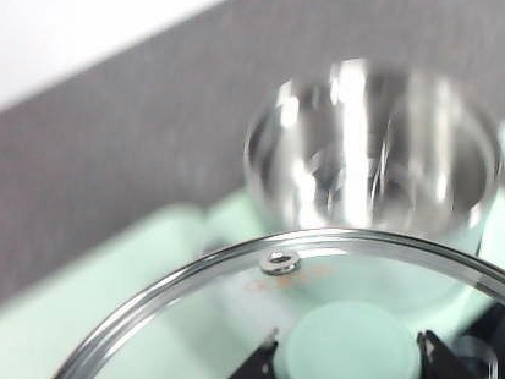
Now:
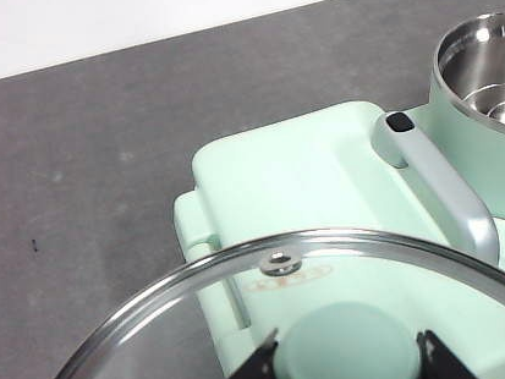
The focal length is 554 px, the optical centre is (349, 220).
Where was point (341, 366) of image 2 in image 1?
moved
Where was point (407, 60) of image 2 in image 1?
[233, 111]
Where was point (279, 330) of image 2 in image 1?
moved
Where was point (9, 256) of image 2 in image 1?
out of view
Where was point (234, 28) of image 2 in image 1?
[14, 113]
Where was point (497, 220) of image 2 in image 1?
hidden
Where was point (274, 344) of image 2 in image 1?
on the gripper
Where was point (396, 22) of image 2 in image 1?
[211, 63]
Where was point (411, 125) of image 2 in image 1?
hidden
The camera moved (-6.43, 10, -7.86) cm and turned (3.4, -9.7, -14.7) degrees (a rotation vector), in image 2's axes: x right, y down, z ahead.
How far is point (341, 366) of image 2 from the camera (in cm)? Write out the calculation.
Match in image 1: it moved, so can't triangulate
Depth ≈ 10.6 cm
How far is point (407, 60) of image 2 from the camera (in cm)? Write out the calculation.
Match in image 1: (233, 111)
Lens distortion: small
With the camera's turn undone = (233, 111) rotated by (-3.4, 9.7, 14.7) degrees = (354, 133)
Parallax in y = 133 − 60 = 73 px
Pixels from centre = 133 − 220 = -87 px
Depth = (focal length × move down − pixels from centre × move ahead) / parallax = (554 × 10 − (-87) × (-7.86)) / 73 = (5540 − 683.82) / 73 = 4856.18 / 73 = 66.5 cm
